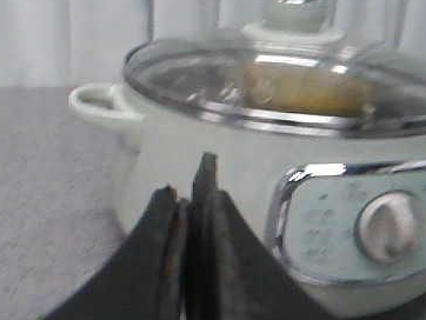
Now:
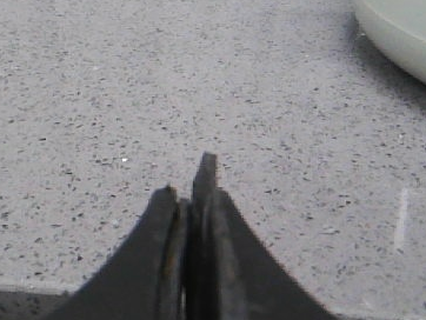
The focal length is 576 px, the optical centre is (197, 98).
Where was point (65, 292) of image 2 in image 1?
out of view
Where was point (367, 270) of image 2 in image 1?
out of view
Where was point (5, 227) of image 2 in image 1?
out of view
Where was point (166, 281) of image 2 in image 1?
on the gripper
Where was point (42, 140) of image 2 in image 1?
out of view
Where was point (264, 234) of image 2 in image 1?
out of view
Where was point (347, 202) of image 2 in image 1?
out of view
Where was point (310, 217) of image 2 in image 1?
out of view
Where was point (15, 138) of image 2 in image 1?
out of view
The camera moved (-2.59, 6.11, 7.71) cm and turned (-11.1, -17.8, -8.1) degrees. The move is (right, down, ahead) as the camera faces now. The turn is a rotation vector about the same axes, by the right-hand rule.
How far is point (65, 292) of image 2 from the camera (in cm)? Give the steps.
In image 1: out of view, so can't triangulate
Depth by eye: about 18.0 cm
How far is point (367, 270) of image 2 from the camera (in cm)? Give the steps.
In image 1: out of view, so can't triangulate
Depth by eye: about 19.6 cm
